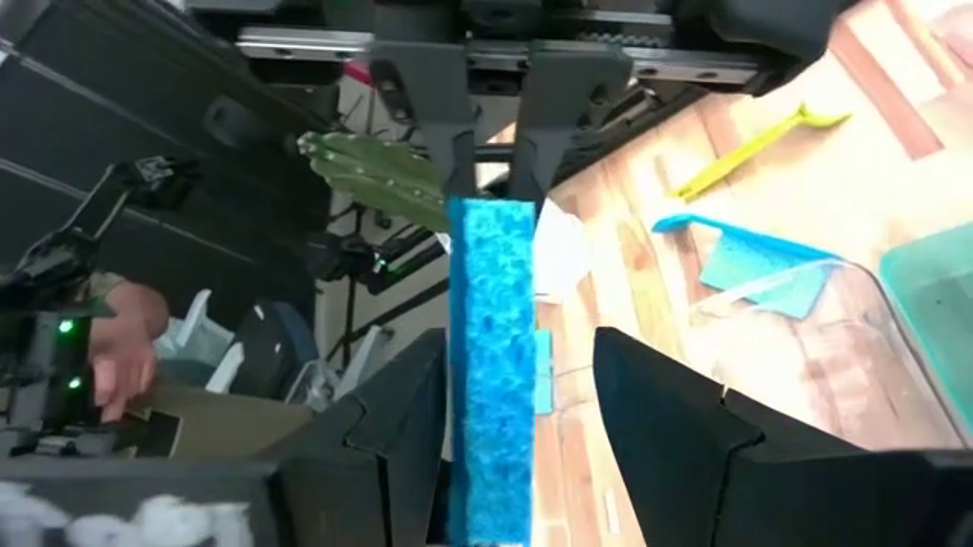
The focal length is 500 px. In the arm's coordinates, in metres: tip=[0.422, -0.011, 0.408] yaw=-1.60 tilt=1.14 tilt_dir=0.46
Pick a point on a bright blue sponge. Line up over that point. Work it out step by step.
Bright blue sponge: pixel (491, 263)
Going straight down, the gripper lands at: (532, 354)
Offset right in the image ≈ 0.013 m (measured in the arm's xy plane; from this camera angle, the point appears left of the landing spot)
Offset up in the image ≈ 0.006 m
Image right, in the arm's axes = (cos(yaw), sin(yaw)) = (cos(-1.60), sin(-1.60)) = (-0.029, -1.000)
Image up, in the arm's axes = (-sin(yaw), cos(yaw)) = (1.000, -0.029)
Move = offset right * image right + offset up * image up = 0.013 * (-0.029, -1.000) + 0.006 * (1.000, -0.029) = (0.006, -0.013) m
New position = tip + move = (0.422, -0.011) + (0.006, -0.013) = (0.428, -0.024) m
Length of the move = sqrt(0.006^2 + (-0.013)^2) = 0.014 m
Already lined up (within 0.02 m)? 0.014 < 0.02, so yes
